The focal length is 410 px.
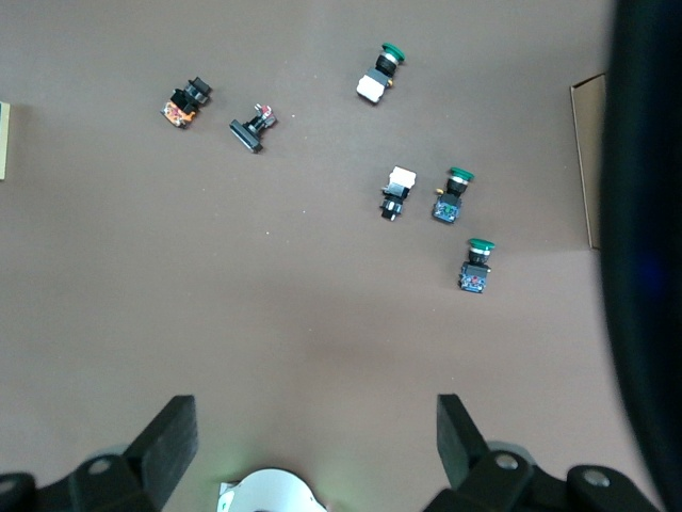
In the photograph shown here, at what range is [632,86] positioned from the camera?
0.472 metres

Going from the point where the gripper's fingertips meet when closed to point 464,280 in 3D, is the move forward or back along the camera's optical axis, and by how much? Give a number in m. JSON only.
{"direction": "forward", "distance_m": 0.462}

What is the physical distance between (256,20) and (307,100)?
13.8 cm

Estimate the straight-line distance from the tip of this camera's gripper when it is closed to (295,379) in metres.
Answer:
0.550

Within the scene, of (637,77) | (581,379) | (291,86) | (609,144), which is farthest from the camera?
(581,379)

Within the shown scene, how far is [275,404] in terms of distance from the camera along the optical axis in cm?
69.9

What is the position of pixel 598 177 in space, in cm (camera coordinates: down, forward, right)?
(-11.3, 57.5, 35.8)

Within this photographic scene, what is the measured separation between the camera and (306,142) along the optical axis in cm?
63.1

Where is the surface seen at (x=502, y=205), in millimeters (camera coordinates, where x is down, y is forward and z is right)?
(-80, 628, 242)

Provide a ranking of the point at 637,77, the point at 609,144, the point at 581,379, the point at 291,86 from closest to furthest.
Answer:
the point at 637,77 → the point at 609,144 → the point at 291,86 → the point at 581,379

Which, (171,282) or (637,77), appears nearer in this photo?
(637,77)

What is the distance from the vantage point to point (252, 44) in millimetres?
614

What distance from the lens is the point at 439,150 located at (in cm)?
62.1

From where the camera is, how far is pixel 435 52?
0.601 metres

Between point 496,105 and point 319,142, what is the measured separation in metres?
0.268

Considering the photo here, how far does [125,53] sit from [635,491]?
76.0 centimetres

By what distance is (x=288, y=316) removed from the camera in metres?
0.674

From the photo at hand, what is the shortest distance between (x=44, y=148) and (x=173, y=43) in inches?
10.66

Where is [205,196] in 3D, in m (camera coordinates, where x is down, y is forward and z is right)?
(-0.097, 0.653, -0.220)

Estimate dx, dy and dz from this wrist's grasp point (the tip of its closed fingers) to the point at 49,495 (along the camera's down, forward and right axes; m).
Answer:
(0.000, -0.062, -0.063)

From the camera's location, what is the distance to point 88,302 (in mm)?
691

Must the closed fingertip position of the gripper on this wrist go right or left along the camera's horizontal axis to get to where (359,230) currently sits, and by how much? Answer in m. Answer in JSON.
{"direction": "right", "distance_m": 0.036}

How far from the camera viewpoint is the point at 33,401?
72.5 cm

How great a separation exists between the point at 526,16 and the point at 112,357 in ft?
2.782

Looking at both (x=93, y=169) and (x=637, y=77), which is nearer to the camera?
(x=637, y=77)

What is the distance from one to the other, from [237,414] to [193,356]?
0.124 metres
